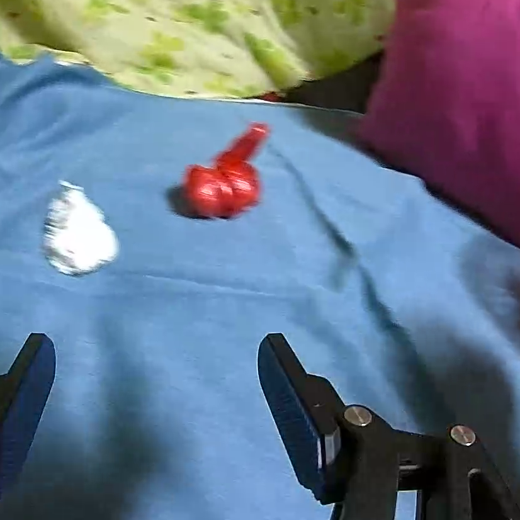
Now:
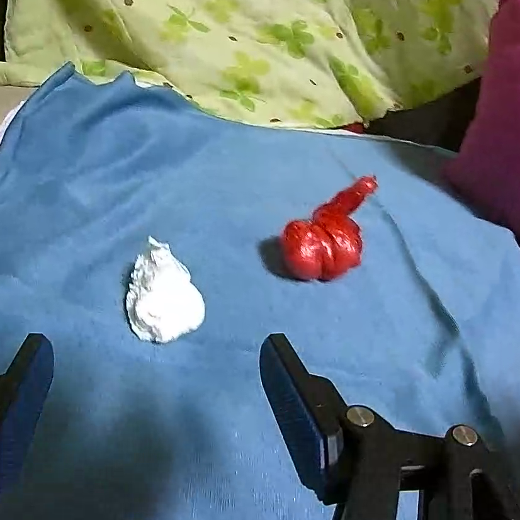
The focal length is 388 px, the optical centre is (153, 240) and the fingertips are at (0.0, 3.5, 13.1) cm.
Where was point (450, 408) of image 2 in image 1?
[351, 316]
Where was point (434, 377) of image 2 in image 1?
[333, 292]
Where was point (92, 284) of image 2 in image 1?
[17, 231]
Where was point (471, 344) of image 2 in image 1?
[371, 265]
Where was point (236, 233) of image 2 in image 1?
[146, 185]
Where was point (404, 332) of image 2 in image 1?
[303, 256]
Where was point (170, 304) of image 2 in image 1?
[83, 239]
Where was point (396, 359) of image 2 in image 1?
[296, 279]
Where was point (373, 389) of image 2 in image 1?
[272, 304]
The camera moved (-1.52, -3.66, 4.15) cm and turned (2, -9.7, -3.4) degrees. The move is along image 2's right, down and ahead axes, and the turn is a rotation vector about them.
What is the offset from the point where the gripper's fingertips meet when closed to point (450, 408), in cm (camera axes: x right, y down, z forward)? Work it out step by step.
Same point in image 1: (351, 316)
Lens distortion: too large to triangulate
Depth by eye ~ 18.6 cm
Right of the camera ~ 20.1 cm
Down from the camera ~ 11.4 cm
Offset = (right, down, depth) - fingertips = (20.1, 11.4, 18.6) - (0.0, 3.5, 13.1) = (20.1, 7.9, 5.5) cm
Would closing now pinch that exact spot? no
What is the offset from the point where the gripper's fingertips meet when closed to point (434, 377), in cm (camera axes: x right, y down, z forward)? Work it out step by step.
Same point in image 1: (333, 292)
Lens distortion: too large to triangulate
Depth by eye ~ 20.9 cm
Right of the camera ~ 20.0 cm
Down from the camera ~ 9.7 cm
Offset = (right, down, depth) - fingertips = (20.0, 9.7, 20.9) - (0.0, 3.5, 13.1) = (20.0, 6.2, 7.8) cm
Would closing now pinch that exact spot? no
